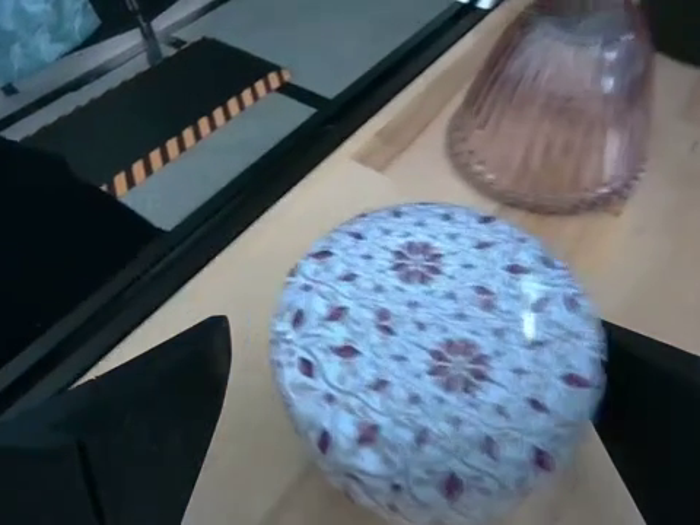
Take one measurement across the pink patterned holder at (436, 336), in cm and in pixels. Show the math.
Actual span ≈ 6.0 cm
Edge pixels: (350, 221), (524, 495)
Apparent span = √((524 − 350)² + (495 − 221)²) = 325 px
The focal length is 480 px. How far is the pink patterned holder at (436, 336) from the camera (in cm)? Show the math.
Distance from the camera = focal length × actual span / apparent span = 480 × 6.0 / 325 = 8.9 cm
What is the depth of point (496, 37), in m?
0.224
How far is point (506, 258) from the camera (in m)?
0.093
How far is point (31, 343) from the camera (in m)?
0.135
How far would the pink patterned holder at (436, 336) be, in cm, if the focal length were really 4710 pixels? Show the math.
Distance from the camera = focal length × actual span / apparent span = 4710 × 6.0 / 325 = 87.0 cm
